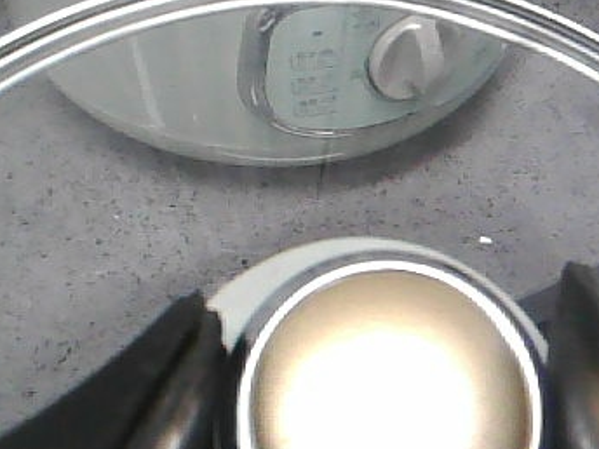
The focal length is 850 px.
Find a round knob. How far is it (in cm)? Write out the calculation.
Position in the image: (389, 409)
Opposite edges: (237, 416), (540, 416)
Size in the image = 540 - 237 = 303 px
Real size ~ 3.7 cm
Depth = focal length * real size / size in the image = 850 * 3.7 / 303 = 10.4 cm
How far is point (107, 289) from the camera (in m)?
0.34
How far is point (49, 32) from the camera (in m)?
0.18
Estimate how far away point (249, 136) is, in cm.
34.2
